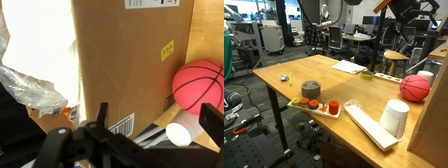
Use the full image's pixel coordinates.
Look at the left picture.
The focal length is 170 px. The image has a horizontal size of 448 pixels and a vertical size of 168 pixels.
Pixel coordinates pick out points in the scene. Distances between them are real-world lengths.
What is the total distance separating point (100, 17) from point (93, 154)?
0.514ft

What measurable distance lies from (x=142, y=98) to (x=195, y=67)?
0.13 metres

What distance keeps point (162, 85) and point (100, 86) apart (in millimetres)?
188

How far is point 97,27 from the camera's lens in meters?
0.21

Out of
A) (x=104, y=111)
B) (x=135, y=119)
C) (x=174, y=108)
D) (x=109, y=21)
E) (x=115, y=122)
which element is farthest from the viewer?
(x=174, y=108)

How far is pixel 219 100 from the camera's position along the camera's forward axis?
1.045ft

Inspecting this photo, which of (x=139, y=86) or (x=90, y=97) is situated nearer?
(x=90, y=97)

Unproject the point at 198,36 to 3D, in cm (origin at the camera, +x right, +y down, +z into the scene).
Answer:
(19.9, -10.9, 38.2)

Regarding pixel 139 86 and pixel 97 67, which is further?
pixel 139 86

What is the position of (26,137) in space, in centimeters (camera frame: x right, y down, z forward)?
(-51.6, 32.3, 106.4)

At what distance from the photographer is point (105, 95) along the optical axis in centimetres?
25.7

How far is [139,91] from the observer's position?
1.056ft

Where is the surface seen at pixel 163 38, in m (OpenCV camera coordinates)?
(0.096, -0.085, 0.319)

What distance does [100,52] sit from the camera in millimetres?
223

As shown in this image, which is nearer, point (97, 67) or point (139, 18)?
point (97, 67)

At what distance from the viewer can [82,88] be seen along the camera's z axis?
0.22 metres

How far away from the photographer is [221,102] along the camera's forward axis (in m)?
0.32

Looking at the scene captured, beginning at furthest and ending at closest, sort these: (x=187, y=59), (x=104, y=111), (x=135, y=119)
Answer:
(x=187, y=59) → (x=135, y=119) → (x=104, y=111)

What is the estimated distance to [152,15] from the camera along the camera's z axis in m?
0.27

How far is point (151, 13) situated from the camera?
271 millimetres

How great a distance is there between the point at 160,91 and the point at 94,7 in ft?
0.83

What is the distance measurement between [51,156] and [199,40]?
1.309 feet

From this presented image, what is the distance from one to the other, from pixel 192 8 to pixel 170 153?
14.86 inches
